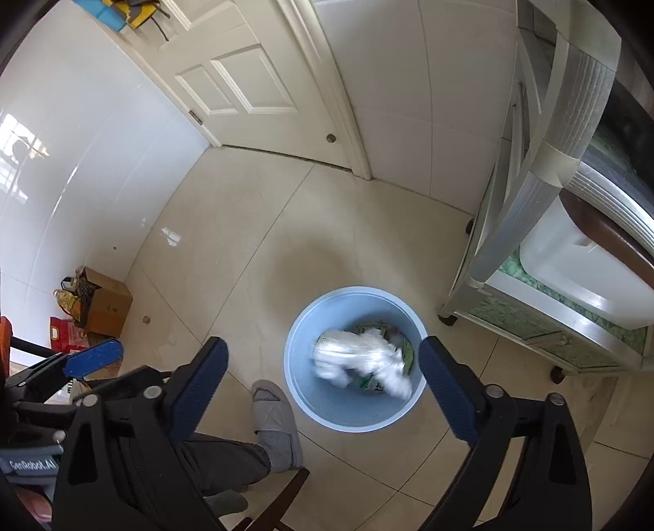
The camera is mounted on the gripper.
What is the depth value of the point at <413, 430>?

52.5 centimetres.

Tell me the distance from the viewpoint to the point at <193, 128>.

108.8 centimetres.

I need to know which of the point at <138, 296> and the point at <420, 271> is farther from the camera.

The point at <138, 296>.

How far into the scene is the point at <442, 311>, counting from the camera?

52.7 centimetres.

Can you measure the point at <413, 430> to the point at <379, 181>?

75.6 centimetres.

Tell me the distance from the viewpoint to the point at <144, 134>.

88.0 centimetres.

